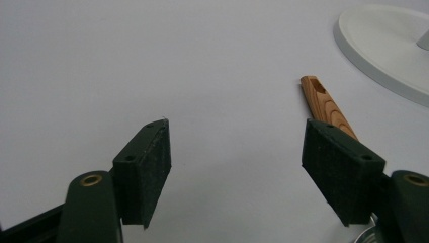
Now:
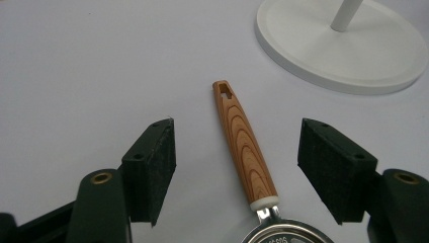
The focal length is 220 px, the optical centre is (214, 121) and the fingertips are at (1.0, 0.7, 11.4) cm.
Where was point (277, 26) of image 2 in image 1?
[360, 36]
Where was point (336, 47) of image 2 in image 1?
[424, 63]
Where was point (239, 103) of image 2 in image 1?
[332, 99]
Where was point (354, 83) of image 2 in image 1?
out of view
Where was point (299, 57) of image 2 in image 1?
[388, 67]
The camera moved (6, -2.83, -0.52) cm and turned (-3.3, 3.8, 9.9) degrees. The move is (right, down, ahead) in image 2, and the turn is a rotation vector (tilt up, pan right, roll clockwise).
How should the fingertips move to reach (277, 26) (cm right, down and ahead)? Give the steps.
In image 1: (360, 36)
Lens distortion: small
With the camera's turn undone = (360, 36) rotated by (3.3, -3.8, -9.9) degrees = (326, 2)
Disparity in x = 326 − 277 = 49 px
Pixels from centre = 326 − 214 = 112 px
Depth = (focal length × move right − pixels from centre × move ahead) ÷ disparity = (220 × 6 − 112 × (-0.52)) ÷ 49 = (1320 − (-58.24)) ÷ 49 = 1378.24 ÷ 49 = 28.1 cm
Right of the camera = (x − centre x) × depth ÷ focal length = (277 − 214) × 28.1 ÷ 220 = 8.0 cm
Down from the camera = (y − centre y) × depth ÷ focal length = (26 − 121) × 28.1 ÷ 220 = -12.1 cm
From the fingertips = (right, down, depth) − fingertips = (8.0, -12.1, 28.1) − (1.0, 0.7, 11.4) = (7.0, -12.8, 16.7) cm
Is that point where the fingertips would close? no
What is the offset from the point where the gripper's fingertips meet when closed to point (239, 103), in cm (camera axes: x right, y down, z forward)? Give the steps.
In image 1: (332, 99)
Lens distortion: small
With the camera's turn undone = (332, 99) rotated by (3.3, -3.8, -9.9) degrees = (309, 69)
Disparity in x = 309 − 239 = 70 px
Pixels from centre = 309 − 214 = 95 px
Depth = (focal length × move right − pixels from centre × move ahead) ÷ disparity = (220 × 6 − 95 × (-0.52)) ÷ 70 = (1320 − (-49.4)) ÷ 70 = 1369.4 ÷ 70 = 19.6 cm
Right of the camera = (x − centre x) × depth ÷ focal length = (239 − 214) × 19.6 ÷ 220 = 2.2 cm
Down from the camera = (y − centre y) × depth ÷ focal length = (103 − 121) × 19.6 ÷ 220 = -1.6 cm
From the fingertips = (right, down, depth) − fingertips = (2.2, -1.6, 19.6) − (1.0, 0.7, 11.4) = (1.2, -2.3, 8.2) cm
Is that point where the fingertips would close? no
